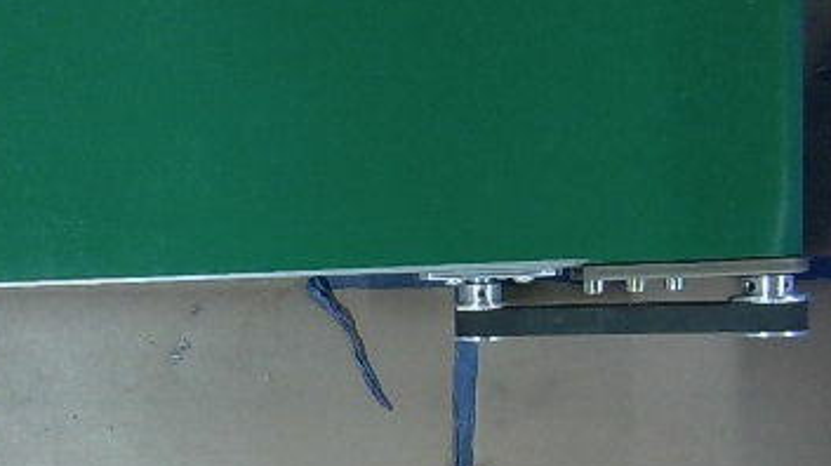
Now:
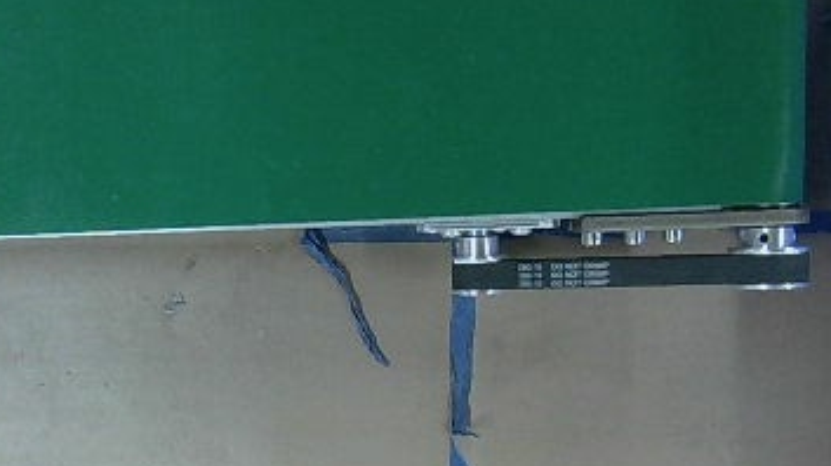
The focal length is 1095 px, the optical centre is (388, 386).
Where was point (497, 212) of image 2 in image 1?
[500, 262]
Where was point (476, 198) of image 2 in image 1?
[479, 249]
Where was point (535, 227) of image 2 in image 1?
[537, 275]
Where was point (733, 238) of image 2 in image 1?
[733, 286]
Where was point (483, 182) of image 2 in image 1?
[486, 231]
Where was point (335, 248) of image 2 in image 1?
[339, 293]
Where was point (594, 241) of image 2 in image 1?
[596, 288]
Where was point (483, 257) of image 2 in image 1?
[486, 304]
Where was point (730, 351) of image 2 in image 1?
[732, 396]
